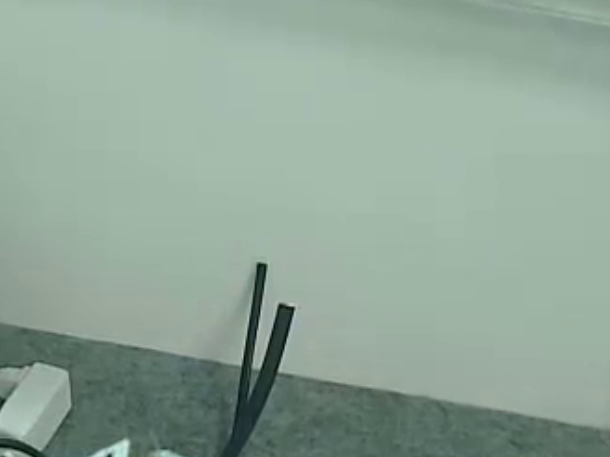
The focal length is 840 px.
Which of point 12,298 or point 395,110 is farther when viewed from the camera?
point 12,298

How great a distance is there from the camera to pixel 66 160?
41.6 cm

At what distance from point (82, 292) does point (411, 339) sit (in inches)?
7.39

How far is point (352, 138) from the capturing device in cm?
40.2

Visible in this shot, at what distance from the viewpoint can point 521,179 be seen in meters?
0.411

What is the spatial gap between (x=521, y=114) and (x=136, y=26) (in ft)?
0.574

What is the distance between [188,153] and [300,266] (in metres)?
0.087

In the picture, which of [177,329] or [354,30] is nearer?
[354,30]

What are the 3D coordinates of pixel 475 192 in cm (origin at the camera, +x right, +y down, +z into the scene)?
(8.1, -1.7, 41.7)

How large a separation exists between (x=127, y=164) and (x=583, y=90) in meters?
0.211

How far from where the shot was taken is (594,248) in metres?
0.432

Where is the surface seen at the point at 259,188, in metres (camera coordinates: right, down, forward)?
(-0.023, -0.020, 0.421)

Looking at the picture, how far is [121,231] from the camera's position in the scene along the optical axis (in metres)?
0.440

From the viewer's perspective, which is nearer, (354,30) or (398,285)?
(354,30)

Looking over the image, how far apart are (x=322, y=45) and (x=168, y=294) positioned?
168 millimetres

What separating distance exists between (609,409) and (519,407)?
1.92 inches

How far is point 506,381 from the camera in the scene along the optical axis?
1.600 ft

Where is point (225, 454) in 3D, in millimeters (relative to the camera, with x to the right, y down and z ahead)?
(-41, 119, 432)

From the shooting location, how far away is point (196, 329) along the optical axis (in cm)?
47.8

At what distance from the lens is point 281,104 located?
393 mm

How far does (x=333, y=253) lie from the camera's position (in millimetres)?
442
